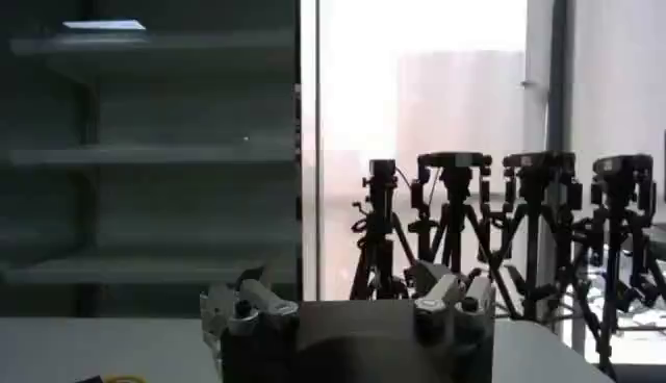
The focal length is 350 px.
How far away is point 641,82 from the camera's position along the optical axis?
1523 mm

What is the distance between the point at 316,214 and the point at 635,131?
147.8cm

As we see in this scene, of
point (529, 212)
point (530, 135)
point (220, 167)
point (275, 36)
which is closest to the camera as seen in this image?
point (275, 36)

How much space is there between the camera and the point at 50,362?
1.391ft

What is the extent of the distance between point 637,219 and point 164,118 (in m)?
1.722

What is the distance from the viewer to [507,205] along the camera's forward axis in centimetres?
132.5

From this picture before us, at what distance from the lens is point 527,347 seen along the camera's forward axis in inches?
18.05

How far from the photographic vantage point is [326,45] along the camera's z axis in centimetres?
149.6

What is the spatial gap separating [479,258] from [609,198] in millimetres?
469

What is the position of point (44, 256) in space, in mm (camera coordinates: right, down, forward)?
(-1019, 202, 1186)

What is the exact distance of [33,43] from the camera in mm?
1065

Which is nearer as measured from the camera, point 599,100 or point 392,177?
point 392,177

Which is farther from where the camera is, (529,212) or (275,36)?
(529,212)

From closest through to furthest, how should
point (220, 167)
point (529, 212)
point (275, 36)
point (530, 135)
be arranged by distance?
1. point (275, 36)
2. point (529, 212)
3. point (220, 167)
4. point (530, 135)

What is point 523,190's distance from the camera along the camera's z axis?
3.876 ft

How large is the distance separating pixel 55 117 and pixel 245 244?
32.38 inches

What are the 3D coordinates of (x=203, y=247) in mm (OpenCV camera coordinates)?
(-508, 186, 1308)

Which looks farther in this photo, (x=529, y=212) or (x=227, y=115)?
(x=227, y=115)

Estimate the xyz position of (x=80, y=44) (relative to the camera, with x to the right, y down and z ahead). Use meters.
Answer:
(-0.794, -0.476, 1.055)

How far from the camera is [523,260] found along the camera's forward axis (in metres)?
1.323

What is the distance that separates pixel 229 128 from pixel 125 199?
0.512m

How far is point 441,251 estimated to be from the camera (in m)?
1.212

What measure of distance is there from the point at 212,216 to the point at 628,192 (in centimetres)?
147.0
